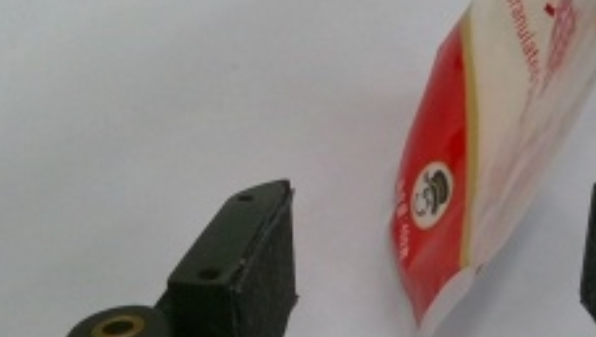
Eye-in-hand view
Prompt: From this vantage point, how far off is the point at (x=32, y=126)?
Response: 23.5 cm

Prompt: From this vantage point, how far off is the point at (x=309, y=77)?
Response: 26.1 cm

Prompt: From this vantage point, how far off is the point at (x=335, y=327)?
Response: 19.5 cm

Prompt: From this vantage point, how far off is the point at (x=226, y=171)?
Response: 22.9 cm

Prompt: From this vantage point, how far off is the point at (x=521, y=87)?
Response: 15.3 cm

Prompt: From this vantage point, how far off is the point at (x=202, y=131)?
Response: 23.9 cm

